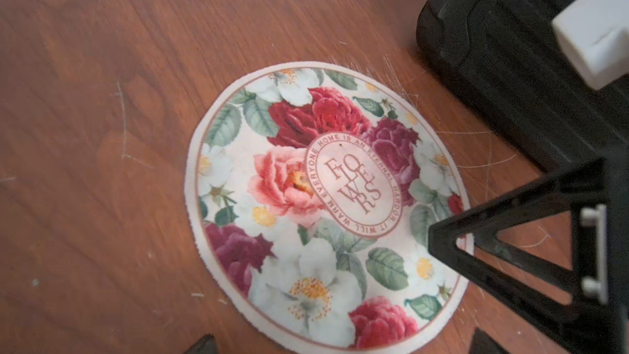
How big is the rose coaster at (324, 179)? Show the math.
Actual size ~ 17.3 cm
Edge pixels: (234, 82), (425, 342)
Size in the image = sqrt((425 - 234)**2 + (342 - 82)**2) = 323 px
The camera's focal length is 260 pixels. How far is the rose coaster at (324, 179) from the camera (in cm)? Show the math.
Depth = focal length * actual size / size in the image = 260 * 17.3 / 323 = 13.9 cm
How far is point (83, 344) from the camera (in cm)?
8.6
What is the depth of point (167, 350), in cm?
9.4
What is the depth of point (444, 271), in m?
0.158
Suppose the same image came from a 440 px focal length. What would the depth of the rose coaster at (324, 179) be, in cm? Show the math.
Depth = focal length * actual size / size in the image = 440 * 17.3 / 323 = 23.6 cm
